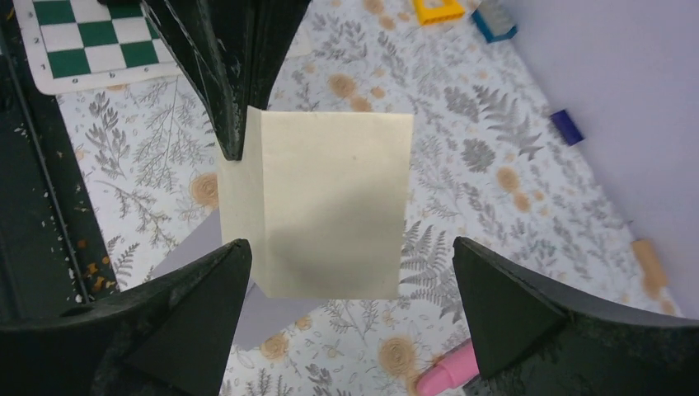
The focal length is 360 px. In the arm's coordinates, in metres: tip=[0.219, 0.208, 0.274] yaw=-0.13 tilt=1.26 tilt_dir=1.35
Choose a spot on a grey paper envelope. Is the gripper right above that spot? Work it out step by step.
Grey paper envelope: pixel (268, 313)
Going straight down, the gripper lands at: (339, 256)
Gap right in the image: about -0.017 m
Gap up in the image: about -0.012 m
Image right, in the arm's axes = (cos(yaw), sin(yaw)) = (cos(-0.13), sin(-0.13)) = (0.992, -0.130)
Image up, in the arm's axes = (-sin(yaw), cos(yaw)) = (0.130, 0.992)
Move = gap right * image right + gap up * image up = -0.017 * (0.992, -0.130) + (-0.012) * (0.130, 0.992) = (-0.018, -0.010) m
Target = tip + move = (0.219, 0.208) + (-0.018, -0.010) = (0.201, 0.198) m
Distance to move = sqrt((-0.018)^2 + (-0.010)^2) = 0.021 m
Lined up (within 0.02 m)? 0.021 >= 0.02, so no
